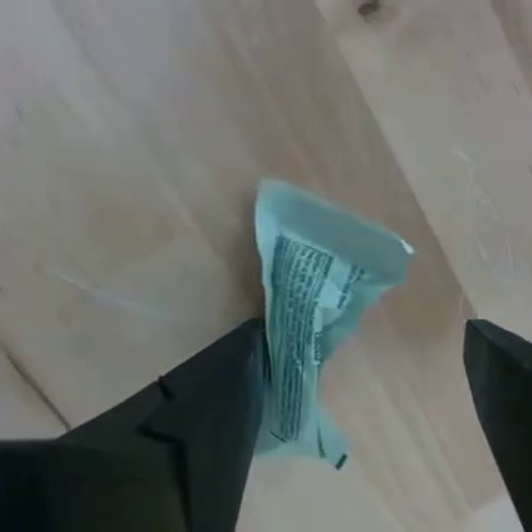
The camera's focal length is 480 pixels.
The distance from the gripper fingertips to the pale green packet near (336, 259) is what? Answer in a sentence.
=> The gap from the gripper tips to the pale green packet is around 0.023 meters.
